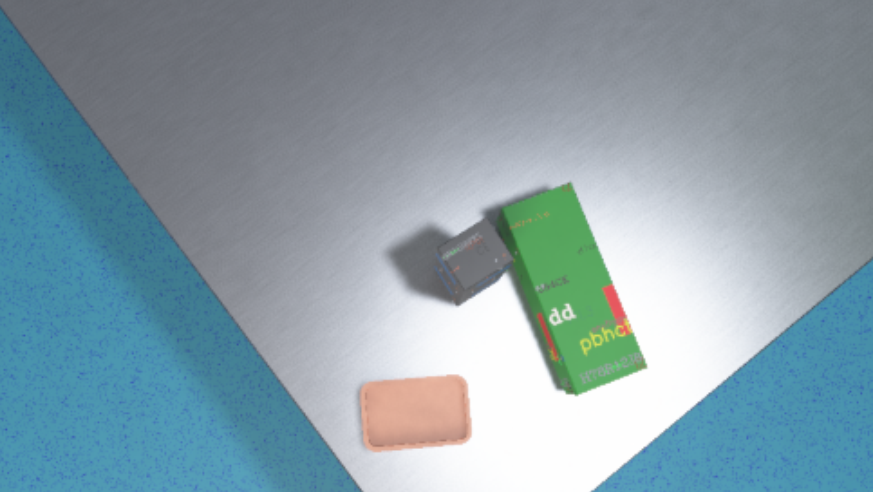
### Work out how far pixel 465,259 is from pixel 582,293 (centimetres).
14.4 centimetres

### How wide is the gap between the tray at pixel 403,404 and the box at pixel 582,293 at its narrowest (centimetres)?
8.1 centimetres

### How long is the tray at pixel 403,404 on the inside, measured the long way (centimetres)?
9.0 centimetres

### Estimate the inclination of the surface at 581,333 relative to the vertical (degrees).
90°

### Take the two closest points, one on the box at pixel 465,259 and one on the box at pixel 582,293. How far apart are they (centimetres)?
1.9 centimetres

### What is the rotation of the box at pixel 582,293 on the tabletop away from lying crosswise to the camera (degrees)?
69°

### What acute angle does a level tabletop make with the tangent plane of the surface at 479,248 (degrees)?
0°

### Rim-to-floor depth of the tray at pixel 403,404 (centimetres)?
0.8 centimetres

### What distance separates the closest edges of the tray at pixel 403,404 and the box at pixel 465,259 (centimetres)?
6.1 centimetres

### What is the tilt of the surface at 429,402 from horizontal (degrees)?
0°

